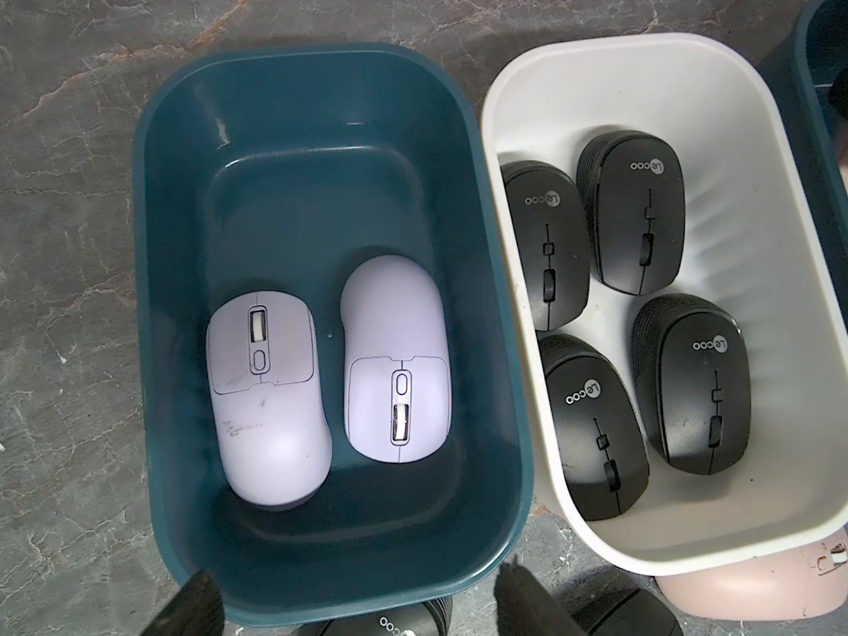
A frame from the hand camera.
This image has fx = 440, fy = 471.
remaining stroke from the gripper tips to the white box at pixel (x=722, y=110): 0.220 m
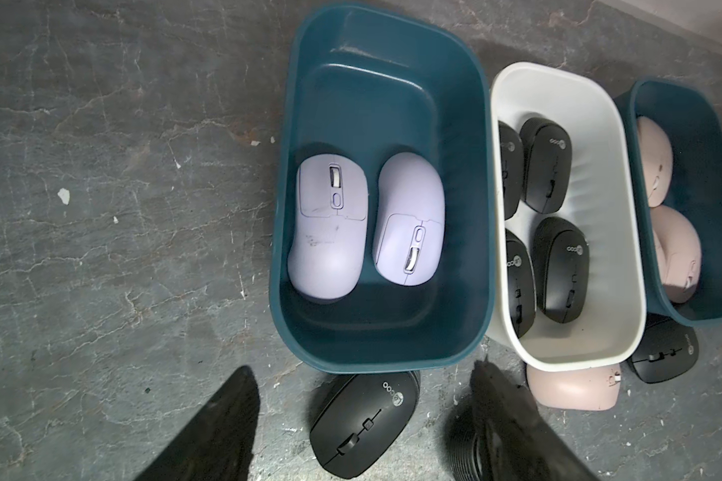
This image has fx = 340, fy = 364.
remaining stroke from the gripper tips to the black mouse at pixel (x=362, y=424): 0.088 m
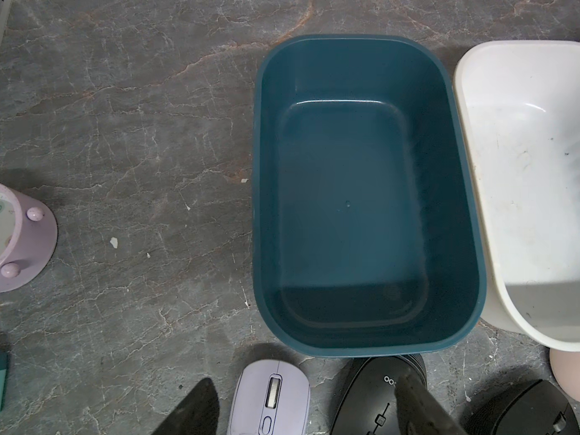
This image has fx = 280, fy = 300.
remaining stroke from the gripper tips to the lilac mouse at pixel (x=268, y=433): 0.055 m
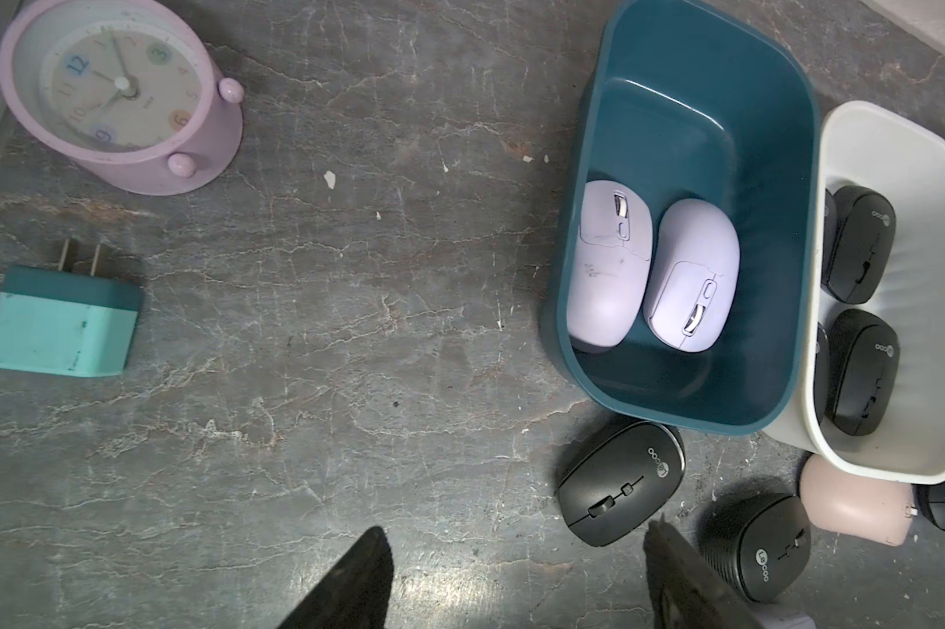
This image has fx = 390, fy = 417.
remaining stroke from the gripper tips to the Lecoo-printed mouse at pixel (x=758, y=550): 0.116 m
